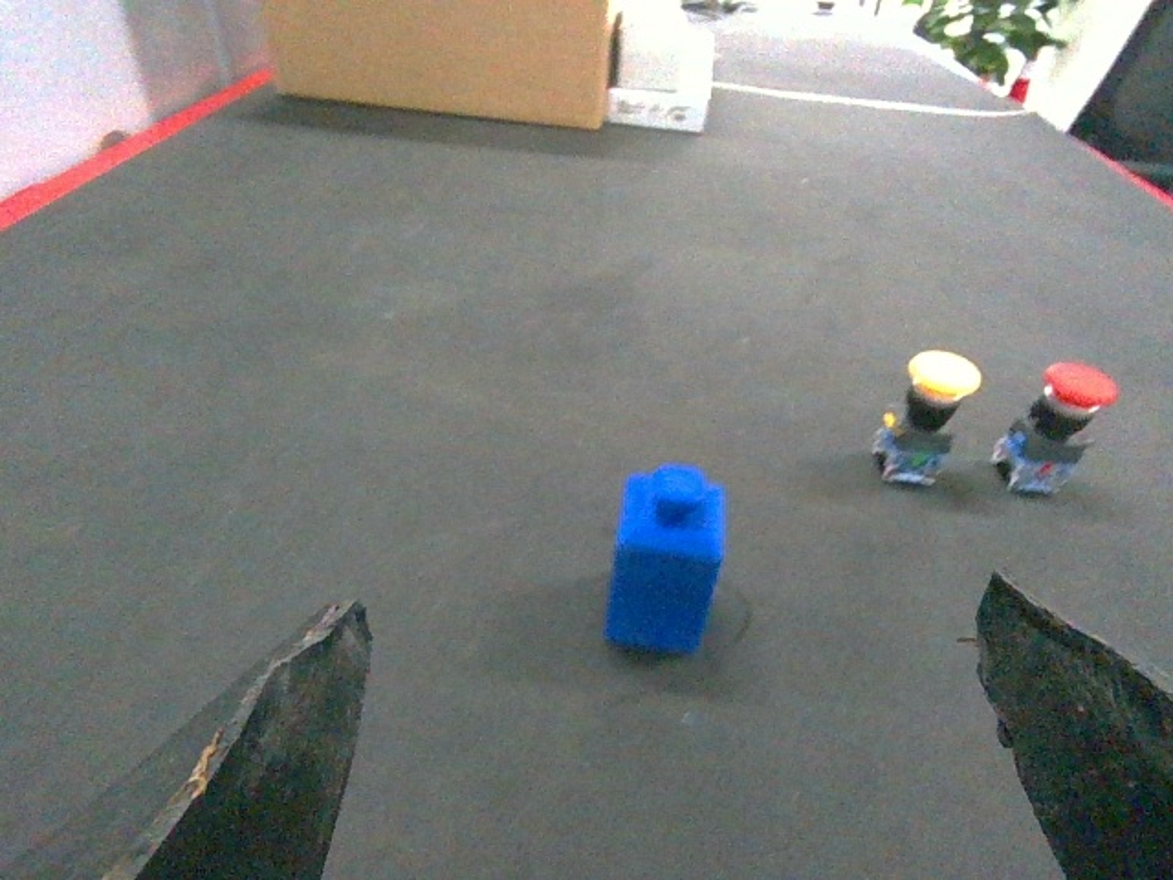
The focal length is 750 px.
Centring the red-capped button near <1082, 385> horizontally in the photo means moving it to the left.
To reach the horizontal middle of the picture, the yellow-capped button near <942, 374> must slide left.
